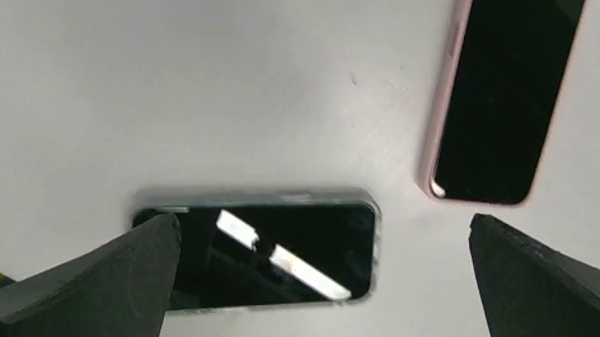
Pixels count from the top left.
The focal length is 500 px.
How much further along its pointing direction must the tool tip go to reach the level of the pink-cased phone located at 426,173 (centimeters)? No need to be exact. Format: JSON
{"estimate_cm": 11}
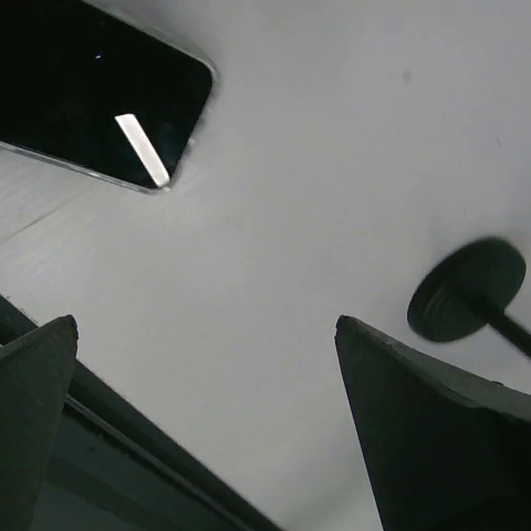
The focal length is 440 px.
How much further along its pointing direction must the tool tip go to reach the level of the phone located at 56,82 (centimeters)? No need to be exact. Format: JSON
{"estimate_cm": 11}
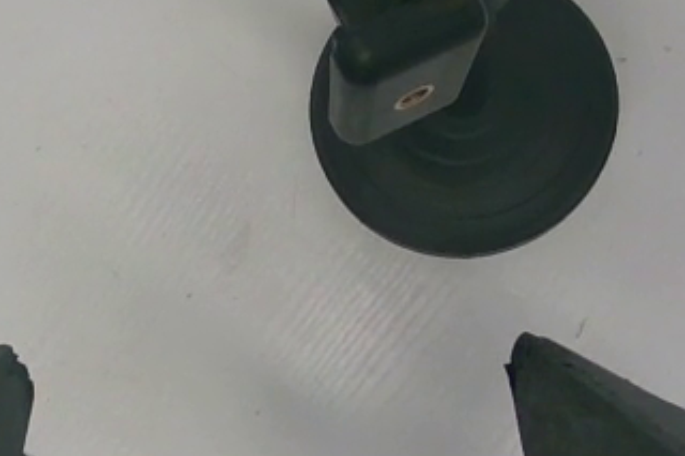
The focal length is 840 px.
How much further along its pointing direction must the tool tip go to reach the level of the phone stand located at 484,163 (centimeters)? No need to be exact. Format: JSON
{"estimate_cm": 14}
